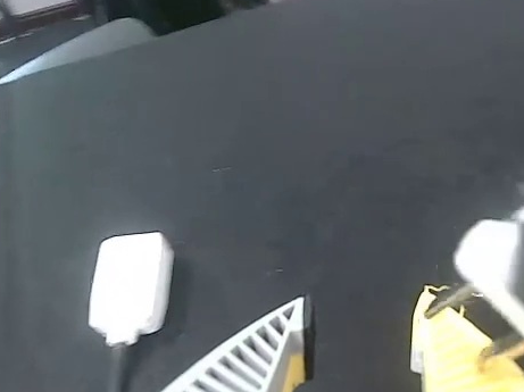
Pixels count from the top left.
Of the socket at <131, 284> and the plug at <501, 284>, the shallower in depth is the plug.
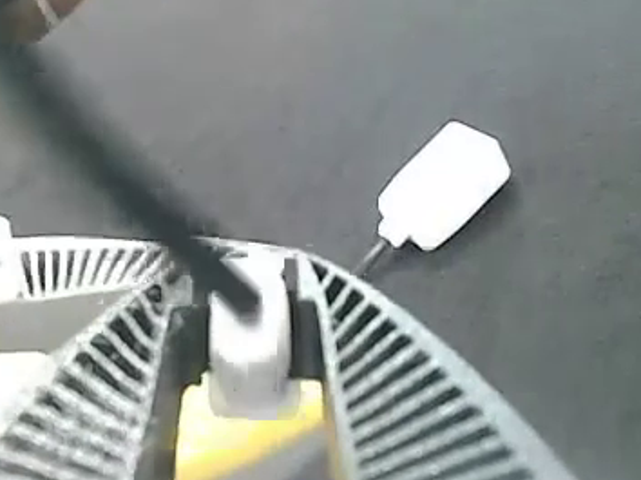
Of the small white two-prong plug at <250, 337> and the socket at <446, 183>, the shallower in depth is the small white two-prong plug.
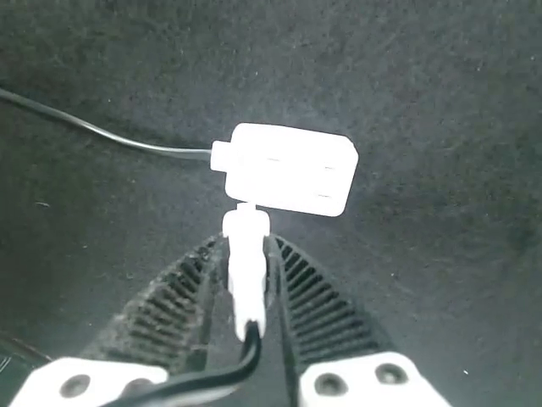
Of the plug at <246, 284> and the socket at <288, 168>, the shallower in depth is the plug.
